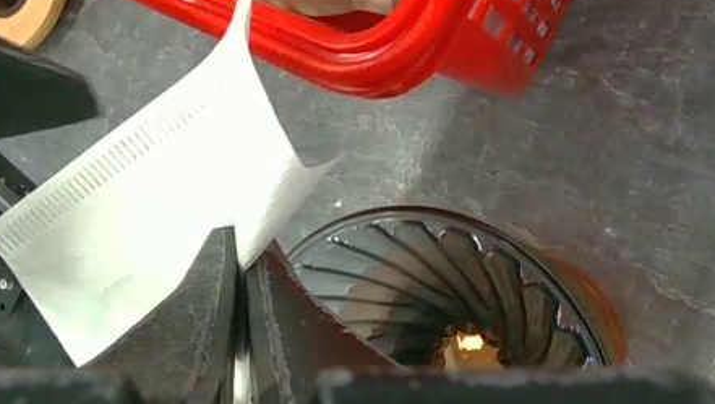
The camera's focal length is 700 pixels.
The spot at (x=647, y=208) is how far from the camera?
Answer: It's 36.6 centimetres away.
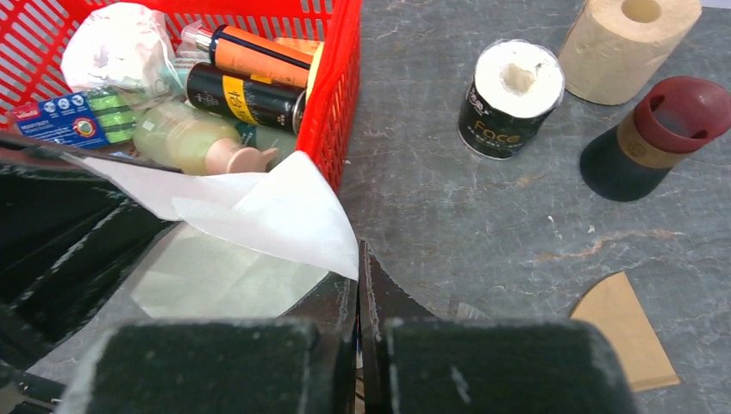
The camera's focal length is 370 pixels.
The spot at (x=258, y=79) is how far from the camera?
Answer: It's 42.3 centimetres away.
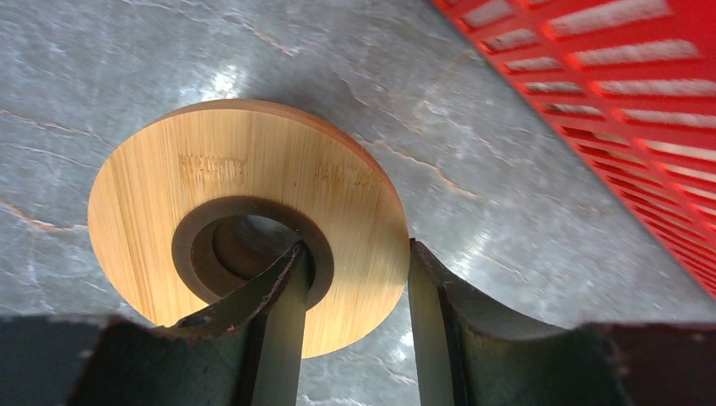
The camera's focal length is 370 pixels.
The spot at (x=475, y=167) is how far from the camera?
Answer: It's 20.3 centimetres away.
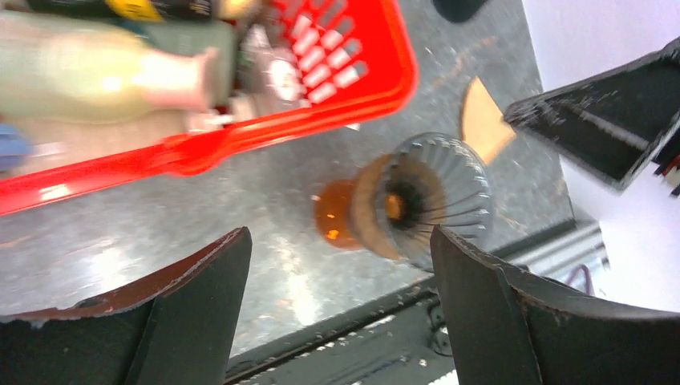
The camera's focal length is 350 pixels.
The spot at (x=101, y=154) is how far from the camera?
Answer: It's 29.2 centimetres away.
